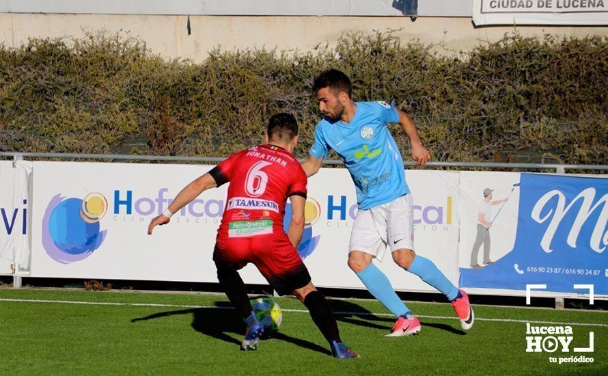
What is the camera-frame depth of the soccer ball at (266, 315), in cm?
1451.6
